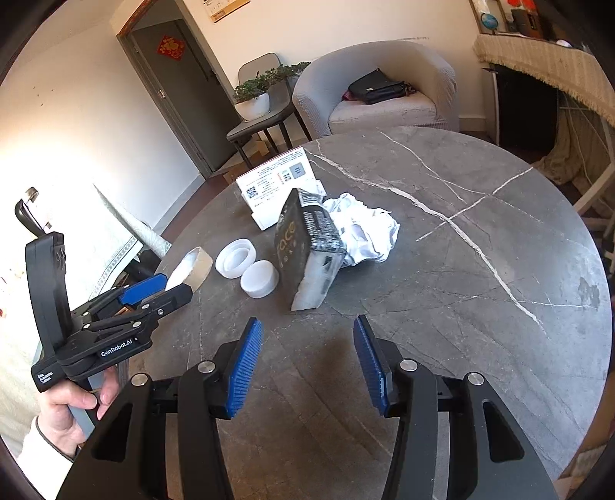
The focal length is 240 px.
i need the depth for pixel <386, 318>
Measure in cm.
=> around 13.3 cm
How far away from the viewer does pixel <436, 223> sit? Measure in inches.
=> around 6.4 in
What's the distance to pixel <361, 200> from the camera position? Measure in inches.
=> around 8.4 in
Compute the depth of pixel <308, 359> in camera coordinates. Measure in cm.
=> around 13.5 cm
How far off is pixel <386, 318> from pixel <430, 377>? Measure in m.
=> around 0.066 m
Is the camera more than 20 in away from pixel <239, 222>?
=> no
